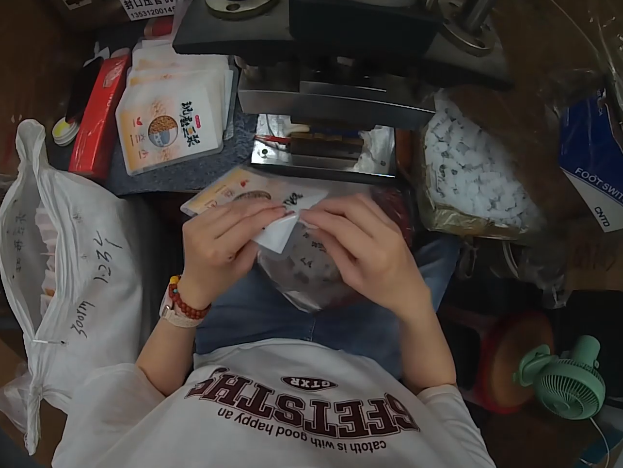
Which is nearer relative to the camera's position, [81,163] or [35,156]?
[35,156]

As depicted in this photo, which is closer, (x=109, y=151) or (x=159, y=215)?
(x=109, y=151)

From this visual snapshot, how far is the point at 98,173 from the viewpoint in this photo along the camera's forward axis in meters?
0.369

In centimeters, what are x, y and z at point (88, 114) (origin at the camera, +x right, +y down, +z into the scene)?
(-36.8, -19.7, 36.3)

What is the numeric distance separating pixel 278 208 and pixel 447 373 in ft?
0.984

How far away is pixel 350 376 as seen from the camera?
0.323m

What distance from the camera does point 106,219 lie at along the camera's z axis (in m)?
0.369

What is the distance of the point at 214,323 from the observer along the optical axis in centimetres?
49.7

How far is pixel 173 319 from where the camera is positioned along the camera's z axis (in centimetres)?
29.5

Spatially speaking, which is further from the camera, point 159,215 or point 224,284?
point 159,215

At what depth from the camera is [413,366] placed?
0.324 meters

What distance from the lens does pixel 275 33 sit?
0.525 ft

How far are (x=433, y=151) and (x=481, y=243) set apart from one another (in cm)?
86.9

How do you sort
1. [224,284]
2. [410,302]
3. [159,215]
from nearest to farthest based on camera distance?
[410,302], [224,284], [159,215]

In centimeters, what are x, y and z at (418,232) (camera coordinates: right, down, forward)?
(24.2, -0.3, 64.5)

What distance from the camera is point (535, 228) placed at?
1.200 feet

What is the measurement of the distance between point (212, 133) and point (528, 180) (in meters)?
0.466

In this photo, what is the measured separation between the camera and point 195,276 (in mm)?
281

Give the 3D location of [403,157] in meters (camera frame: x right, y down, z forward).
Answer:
(0.144, -0.117, 0.439)

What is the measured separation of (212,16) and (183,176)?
294mm

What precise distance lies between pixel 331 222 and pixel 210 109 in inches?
11.39

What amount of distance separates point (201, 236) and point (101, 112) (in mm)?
326

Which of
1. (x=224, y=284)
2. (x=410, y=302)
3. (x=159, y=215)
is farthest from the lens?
(x=159, y=215)
